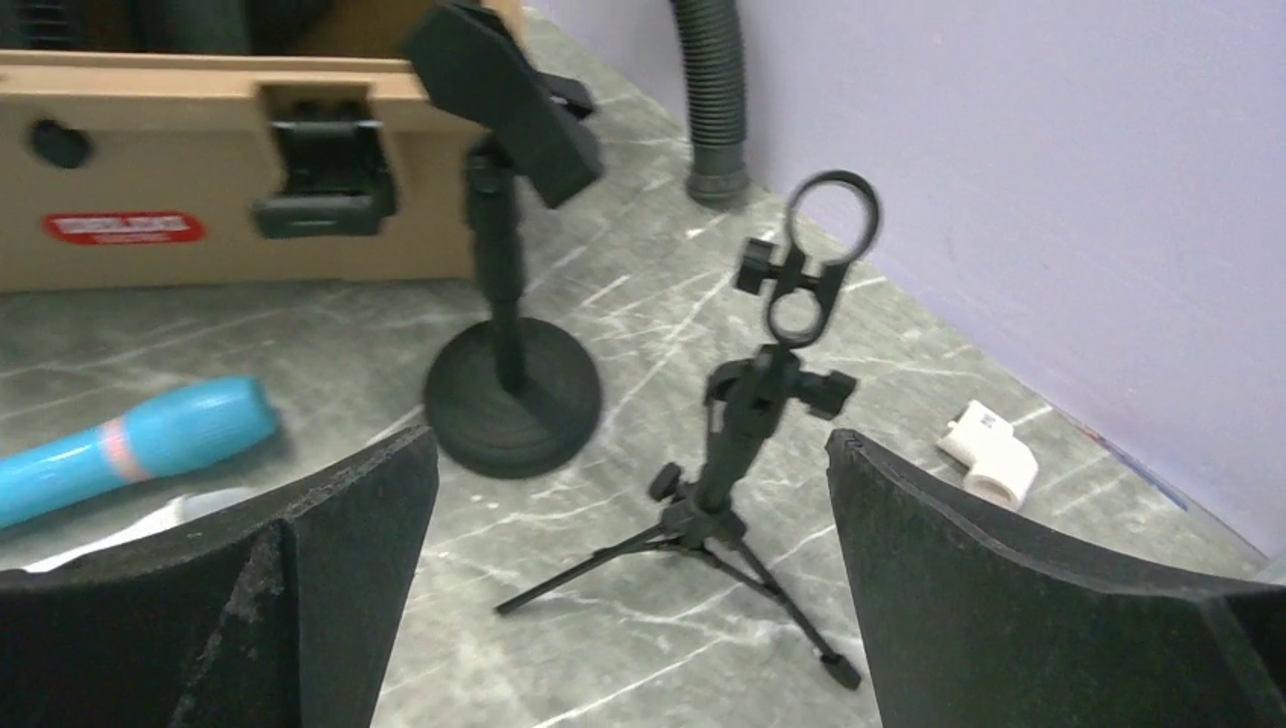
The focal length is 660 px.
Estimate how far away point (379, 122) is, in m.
0.31
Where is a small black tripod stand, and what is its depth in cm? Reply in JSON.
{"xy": [752, 385], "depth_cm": 22.1}
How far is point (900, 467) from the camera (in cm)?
11.4
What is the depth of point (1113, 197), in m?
0.38
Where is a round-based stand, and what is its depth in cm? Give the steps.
Position in the image: (511, 436)
Edges: (423, 398), (601, 398)
Span in pixels = 601 − 423 = 178 px
True span ≈ 10.7 cm
Depth = focal length × true span ÷ span in pixels = 660 × 10.7 ÷ 178 = 39.7 cm
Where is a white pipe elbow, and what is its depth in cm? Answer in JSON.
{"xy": [980, 440], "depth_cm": 40.7}
